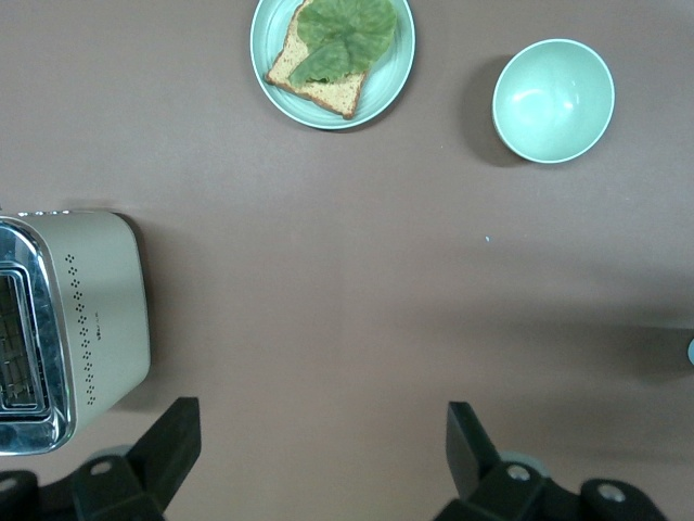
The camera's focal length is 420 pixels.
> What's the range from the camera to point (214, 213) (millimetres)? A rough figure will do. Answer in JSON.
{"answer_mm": 565}
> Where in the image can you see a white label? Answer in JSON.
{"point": null}
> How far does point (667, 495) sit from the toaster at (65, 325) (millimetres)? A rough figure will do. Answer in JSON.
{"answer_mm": 809}
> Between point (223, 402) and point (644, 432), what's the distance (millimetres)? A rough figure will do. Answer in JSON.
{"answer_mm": 599}
